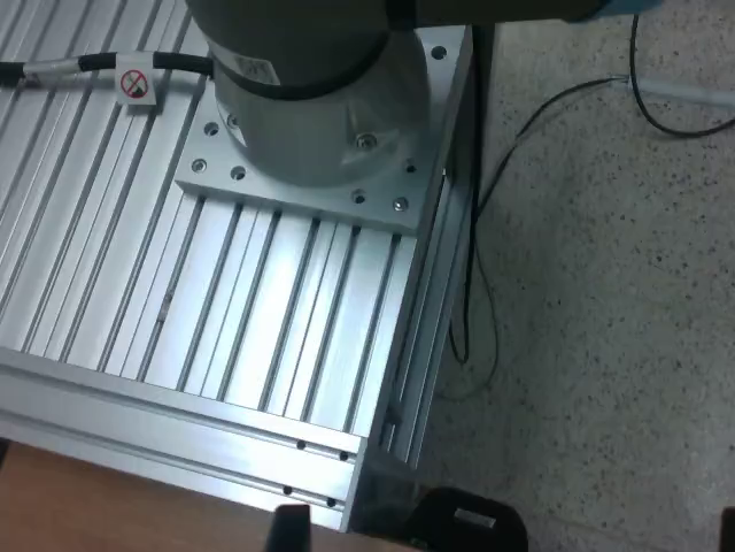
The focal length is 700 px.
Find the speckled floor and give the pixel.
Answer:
(609, 288)

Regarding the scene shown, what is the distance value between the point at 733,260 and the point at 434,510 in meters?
0.740

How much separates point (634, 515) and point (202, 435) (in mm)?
870

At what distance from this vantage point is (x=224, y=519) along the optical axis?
0.504 meters

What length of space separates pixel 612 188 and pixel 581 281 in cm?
18.2

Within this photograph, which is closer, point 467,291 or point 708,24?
point 467,291

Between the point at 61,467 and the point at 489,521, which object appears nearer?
the point at 61,467

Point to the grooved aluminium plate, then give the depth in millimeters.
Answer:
[230,312], 483 millimeters

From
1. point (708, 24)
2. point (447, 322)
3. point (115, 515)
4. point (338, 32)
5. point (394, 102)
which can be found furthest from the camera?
point (708, 24)

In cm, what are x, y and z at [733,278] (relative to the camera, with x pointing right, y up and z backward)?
(61.0, -0.1, -118.0)

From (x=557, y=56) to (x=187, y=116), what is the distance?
0.997 metres

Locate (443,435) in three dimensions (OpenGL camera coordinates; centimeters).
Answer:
(12.9, -26.1, -116.6)

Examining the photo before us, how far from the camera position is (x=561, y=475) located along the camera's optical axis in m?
1.128

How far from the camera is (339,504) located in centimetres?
44.2

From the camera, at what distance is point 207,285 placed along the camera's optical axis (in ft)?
1.608

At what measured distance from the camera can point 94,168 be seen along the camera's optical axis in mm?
529

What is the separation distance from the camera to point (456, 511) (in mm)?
764

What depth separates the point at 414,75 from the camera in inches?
17.89

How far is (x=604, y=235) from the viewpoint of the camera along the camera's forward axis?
4.035ft
